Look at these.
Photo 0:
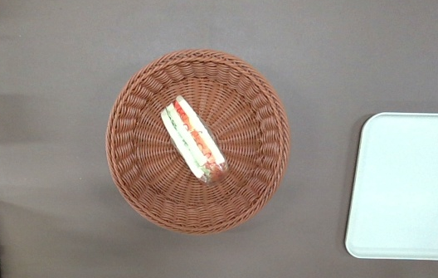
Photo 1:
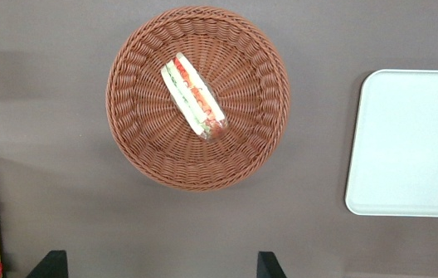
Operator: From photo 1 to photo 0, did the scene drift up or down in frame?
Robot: down
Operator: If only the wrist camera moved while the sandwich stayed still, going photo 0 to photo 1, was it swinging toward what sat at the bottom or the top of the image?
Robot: the bottom
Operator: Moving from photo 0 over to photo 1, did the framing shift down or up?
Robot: down
